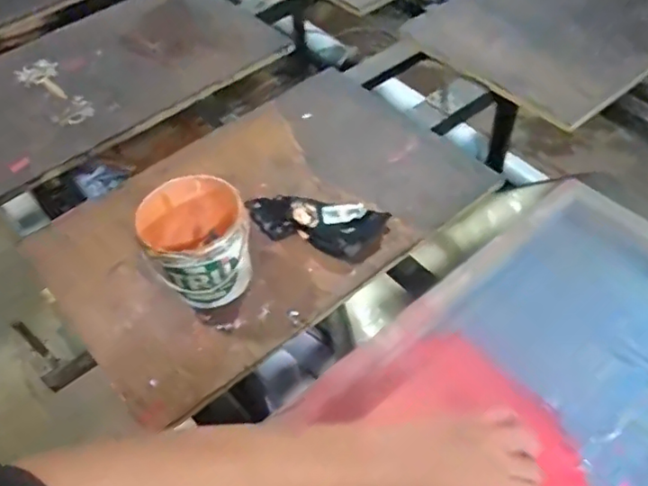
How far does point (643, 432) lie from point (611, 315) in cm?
14.4

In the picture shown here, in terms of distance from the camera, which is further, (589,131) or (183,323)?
(589,131)

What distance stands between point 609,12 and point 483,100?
34.6 centimetres

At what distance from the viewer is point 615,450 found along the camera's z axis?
58.9 cm

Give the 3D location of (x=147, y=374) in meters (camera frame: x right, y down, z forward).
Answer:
(-0.216, 0.161, 0.698)

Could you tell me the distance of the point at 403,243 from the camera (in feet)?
2.634

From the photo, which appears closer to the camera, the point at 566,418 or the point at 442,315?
the point at 566,418

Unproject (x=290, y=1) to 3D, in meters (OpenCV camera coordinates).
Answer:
(-0.076, -0.542, 1.318)

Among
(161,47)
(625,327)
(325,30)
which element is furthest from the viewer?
(325,30)

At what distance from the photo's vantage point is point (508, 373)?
2.123ft

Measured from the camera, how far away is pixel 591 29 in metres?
1.144

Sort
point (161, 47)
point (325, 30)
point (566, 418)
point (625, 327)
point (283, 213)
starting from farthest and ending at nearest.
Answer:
point (325, 30) > point (161, 47) > point (283, 213) > point (625, 327) > point (566, 418)

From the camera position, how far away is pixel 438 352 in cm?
65.8

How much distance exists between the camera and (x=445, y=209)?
2.708 ft

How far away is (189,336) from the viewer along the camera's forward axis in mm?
726

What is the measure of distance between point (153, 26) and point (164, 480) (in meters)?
1.122

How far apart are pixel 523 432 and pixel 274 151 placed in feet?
1.862

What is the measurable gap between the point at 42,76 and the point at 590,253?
1039mm

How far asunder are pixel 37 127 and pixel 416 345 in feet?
2.628

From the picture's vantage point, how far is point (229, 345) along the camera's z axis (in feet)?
2.336

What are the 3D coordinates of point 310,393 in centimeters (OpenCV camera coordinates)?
(-1.5, 16.8, 63.2)

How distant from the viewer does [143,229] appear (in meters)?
0.720

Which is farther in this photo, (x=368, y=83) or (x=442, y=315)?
(x=368, y=83)
